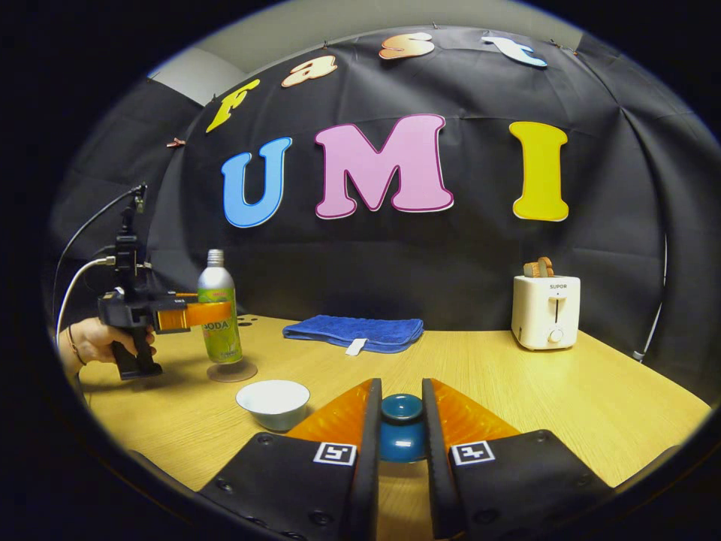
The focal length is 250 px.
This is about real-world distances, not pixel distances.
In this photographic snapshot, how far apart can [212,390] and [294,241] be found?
559mm

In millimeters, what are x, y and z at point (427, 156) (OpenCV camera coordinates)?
(162, -339, 545)

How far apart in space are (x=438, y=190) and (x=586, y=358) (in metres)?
0.56

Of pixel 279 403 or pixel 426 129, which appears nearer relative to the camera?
pixel 279 403

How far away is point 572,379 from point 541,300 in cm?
18.5

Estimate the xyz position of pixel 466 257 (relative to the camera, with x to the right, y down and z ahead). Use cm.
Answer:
(26.9, -4.0, 57.3)

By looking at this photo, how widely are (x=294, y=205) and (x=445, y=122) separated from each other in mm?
529

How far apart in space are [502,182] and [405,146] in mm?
279

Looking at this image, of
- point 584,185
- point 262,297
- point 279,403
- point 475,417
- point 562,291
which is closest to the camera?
point 475,417

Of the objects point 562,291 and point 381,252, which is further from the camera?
point 381,252

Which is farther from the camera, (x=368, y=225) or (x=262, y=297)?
(x=262, y=297)

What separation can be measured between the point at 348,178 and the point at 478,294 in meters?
0.52

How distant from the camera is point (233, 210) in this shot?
816 millimetres

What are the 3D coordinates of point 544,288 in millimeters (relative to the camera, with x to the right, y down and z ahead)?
(335, 35, 346)

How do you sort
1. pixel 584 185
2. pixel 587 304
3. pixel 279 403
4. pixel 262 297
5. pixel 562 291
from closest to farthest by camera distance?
pixel 279 403, pixel 562 291, pixel 584 185, pixel 587 304, pixel 262 297

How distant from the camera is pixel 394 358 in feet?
1.53

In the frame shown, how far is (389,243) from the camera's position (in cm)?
64.3

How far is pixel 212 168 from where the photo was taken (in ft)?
2.76

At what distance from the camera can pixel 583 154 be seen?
35.0 centimetres

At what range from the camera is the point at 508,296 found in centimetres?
54.9

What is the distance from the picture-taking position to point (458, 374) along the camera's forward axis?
0.35 meters

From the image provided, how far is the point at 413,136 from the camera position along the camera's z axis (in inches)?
21.47

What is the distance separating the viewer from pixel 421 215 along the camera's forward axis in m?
0.59
